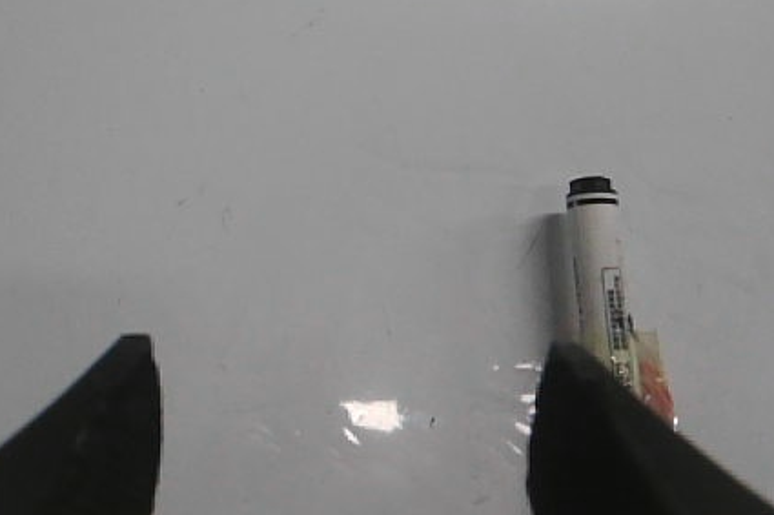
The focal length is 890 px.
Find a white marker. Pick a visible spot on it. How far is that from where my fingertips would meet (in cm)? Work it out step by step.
Where the fingertips would meet: pixel (351, 400), depth: about 11.6 cm
White marker: pixel (594, 204), depth: about 28.2 cm
Forward = object depth - fingertip depth = 28.2 - 11.6 = 16.6 cm
Right of the fingertips: about 7.6 cm
Down from the fingertips: about -1.5 cm
Distance = sqrt(forward^2 + right^2 + down^2) = sqrt(16.6^2 + 7.6^2 + (-1.5)^2) = 18.3 cm
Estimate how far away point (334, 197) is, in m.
0.281
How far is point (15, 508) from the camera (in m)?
0.073
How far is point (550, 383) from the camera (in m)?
0.107
